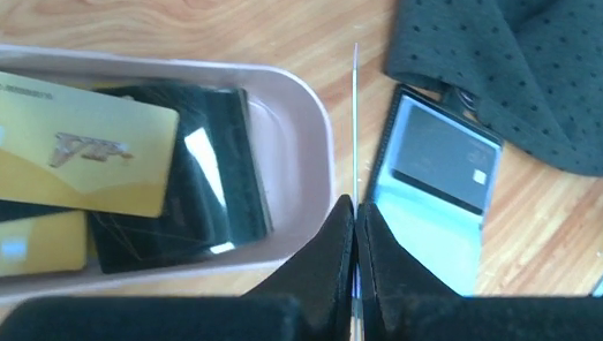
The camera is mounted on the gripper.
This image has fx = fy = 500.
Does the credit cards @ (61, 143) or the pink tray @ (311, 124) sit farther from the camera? the pink tray
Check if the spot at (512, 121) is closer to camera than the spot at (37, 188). no
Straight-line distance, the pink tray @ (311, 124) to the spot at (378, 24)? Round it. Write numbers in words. eleven centimetres
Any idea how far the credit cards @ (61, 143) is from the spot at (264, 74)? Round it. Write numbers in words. ten centimetres
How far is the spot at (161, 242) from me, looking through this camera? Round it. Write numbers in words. twenty-five centimetres
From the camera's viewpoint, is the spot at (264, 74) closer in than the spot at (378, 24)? yes
